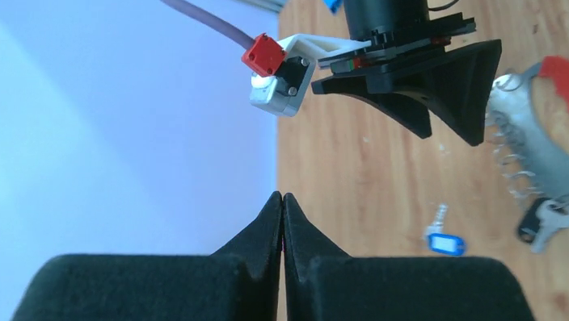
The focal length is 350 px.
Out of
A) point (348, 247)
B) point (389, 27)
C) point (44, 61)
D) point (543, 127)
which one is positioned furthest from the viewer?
point (44, 61)

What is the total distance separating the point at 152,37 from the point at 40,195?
0.448m

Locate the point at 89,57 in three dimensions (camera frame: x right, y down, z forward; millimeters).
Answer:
(-444, -235, 786)

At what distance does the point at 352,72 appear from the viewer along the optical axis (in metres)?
0.227

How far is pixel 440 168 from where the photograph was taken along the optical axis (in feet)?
1.408

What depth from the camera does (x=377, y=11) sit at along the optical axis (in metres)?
0.225

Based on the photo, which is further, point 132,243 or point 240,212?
point 240,212

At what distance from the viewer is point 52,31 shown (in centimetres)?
76.5

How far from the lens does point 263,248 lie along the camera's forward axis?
86 mm

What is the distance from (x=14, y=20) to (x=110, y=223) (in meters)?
0.485

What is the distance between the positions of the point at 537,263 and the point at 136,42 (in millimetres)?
882

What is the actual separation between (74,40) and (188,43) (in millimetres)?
260

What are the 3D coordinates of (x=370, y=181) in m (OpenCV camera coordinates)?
(0.135, 0.033, 0.546)

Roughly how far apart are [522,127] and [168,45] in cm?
79.8

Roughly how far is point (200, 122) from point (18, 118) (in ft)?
1.209

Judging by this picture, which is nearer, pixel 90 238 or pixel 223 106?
pixel 90 238

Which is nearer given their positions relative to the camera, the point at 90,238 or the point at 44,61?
the point at 90,238

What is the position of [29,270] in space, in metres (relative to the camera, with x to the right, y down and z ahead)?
(-0.468, 0.203, 0.636)

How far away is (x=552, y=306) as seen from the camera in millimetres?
300

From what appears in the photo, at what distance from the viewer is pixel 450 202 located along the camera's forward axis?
1.339 feet

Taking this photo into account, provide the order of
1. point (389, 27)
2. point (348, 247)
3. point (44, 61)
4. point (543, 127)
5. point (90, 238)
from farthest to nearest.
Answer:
1. point (44, 61)
2. point (90, 238)
3. point (348, 247)
4. point (543, 127)
5. point (389, 27)

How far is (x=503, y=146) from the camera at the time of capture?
36.0cm

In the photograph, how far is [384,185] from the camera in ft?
1.694
